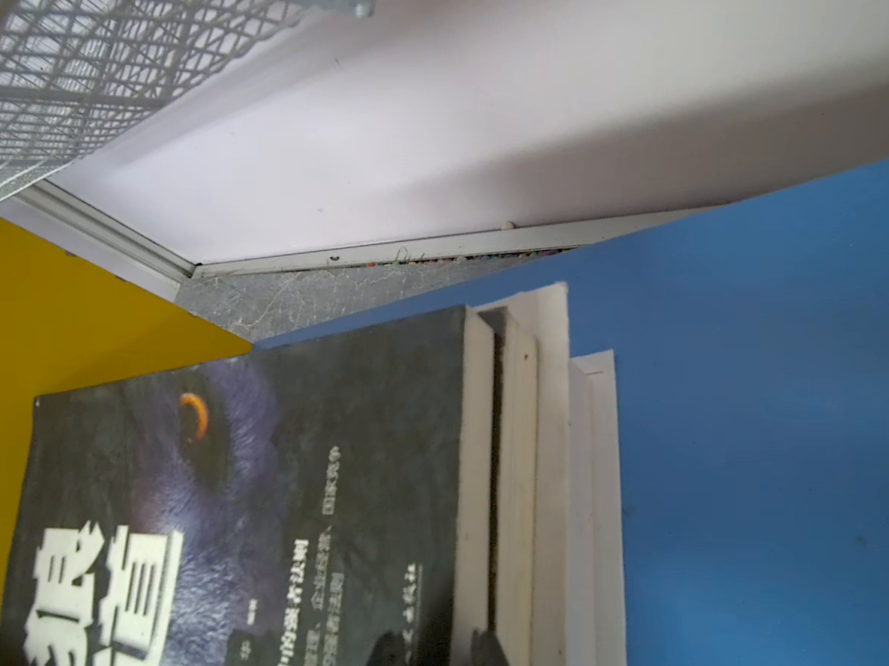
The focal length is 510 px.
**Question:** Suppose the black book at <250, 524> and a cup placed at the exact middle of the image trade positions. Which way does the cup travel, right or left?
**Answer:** left

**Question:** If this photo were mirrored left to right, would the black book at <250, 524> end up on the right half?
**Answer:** yes

